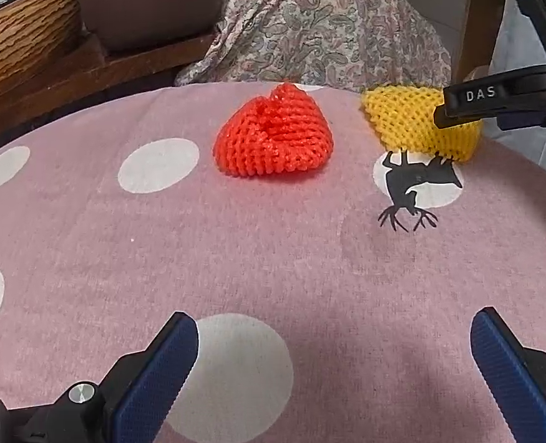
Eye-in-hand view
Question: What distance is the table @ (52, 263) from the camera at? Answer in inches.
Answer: 9.2 in

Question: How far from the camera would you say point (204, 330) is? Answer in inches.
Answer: 7.6 in

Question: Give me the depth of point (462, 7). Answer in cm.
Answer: 80.0 cm

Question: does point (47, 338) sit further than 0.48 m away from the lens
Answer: no

